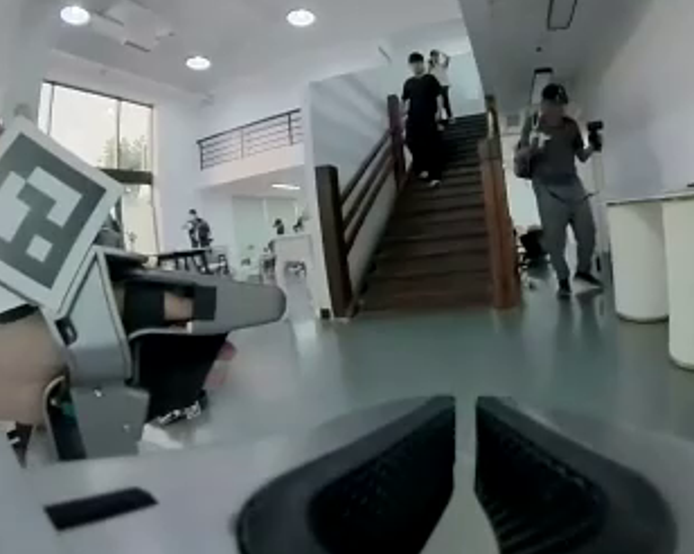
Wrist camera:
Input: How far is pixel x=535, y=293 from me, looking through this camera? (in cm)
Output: 251.2
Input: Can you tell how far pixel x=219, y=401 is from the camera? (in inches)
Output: 65.4
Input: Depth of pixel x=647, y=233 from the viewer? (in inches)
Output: 50.1
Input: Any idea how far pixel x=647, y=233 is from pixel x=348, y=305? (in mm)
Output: 2232
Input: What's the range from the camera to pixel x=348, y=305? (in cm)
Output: 286.2
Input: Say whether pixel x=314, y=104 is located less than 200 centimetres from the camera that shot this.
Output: No
